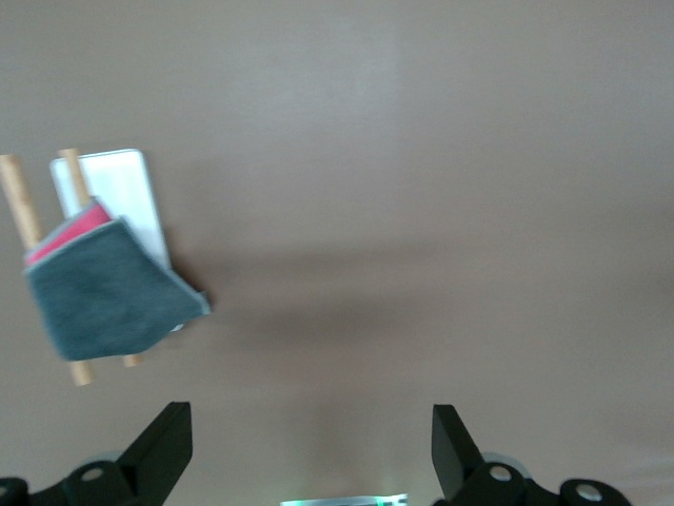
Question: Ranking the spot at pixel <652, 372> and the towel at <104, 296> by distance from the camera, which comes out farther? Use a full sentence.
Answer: In this photo, of the spot at pixel <652, 372> and the towel at <104, 296>, the more distant one is the spot at pixel <652, 372>.

